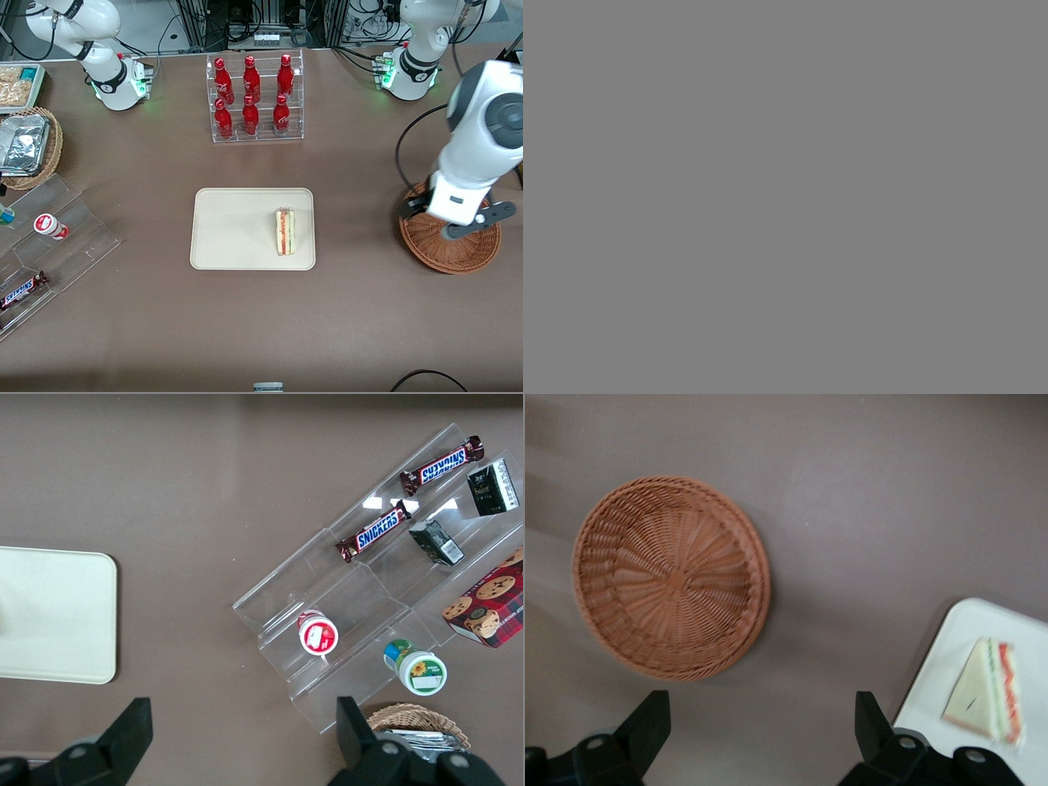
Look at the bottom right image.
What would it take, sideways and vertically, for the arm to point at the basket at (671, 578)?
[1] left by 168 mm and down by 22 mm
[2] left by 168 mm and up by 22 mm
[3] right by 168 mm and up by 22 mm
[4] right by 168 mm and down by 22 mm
[2]
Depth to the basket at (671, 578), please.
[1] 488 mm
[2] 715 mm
[1]
